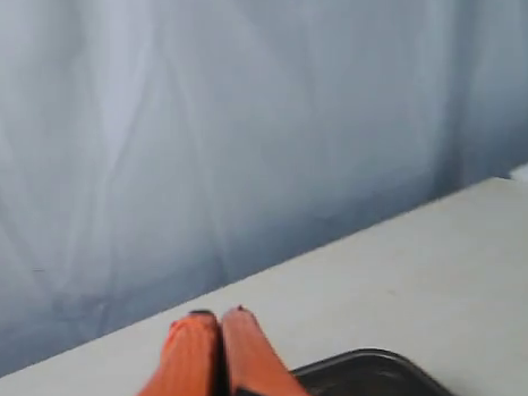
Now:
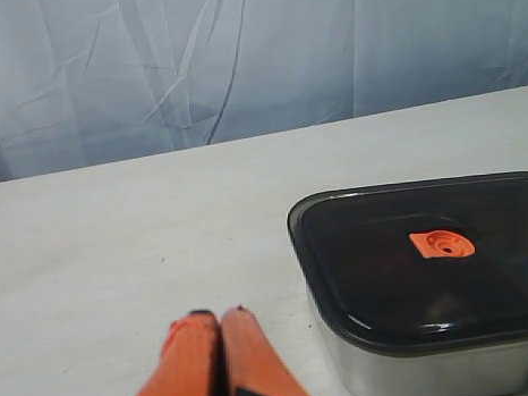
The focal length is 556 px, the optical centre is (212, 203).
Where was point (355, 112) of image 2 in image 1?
[227, 277]
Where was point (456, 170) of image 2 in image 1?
[311, 330]
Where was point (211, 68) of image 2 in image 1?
[95, 261]
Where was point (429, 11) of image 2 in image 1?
[270, 184]
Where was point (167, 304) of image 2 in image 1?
out of view
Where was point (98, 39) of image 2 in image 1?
out of view
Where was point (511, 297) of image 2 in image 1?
out of view
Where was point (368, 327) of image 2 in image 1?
out of view
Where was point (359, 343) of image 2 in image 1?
out of view
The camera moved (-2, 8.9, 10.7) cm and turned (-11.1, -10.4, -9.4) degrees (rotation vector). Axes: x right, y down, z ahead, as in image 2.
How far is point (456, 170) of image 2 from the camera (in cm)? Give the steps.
Match in image 1: (311, 330)
Lens distortion: small
Without the rotation = (311, 330) rotated by (11.1, 10.4, 9.4) degrees = (401, 247)
Parallax in y = 247 − 170 = 77 px
Pixels from centre = 247 − 203 = 44 px
Depth = (focal length × move down − pixels from centre × move ahead) / parallax = (556 × 8.9 − 44 × 10.7) / 77 = (4948.4 − 470.8) / 77 = 4477.6 / 77 = 58.2 cm
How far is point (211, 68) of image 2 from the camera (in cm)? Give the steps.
Match in image 1: (95, 261)
Lens distortion: small
Without the rotation = (95, 261) rotated by (11.1, 10.4, 9.4) degrees = (198, 142)
Parallax in y = 142 − 68 = 74 px
Pixels from centre = 142 − 203 = -61 px
Depth = (focal length × move down − pixels from centre × move ahead) / parallax = (556 × 8.9 − (-61) × 10.7) / 74 = (4948.4 − (-652.7)) / 74 = 5601.1 / 74 = 75.7 cm
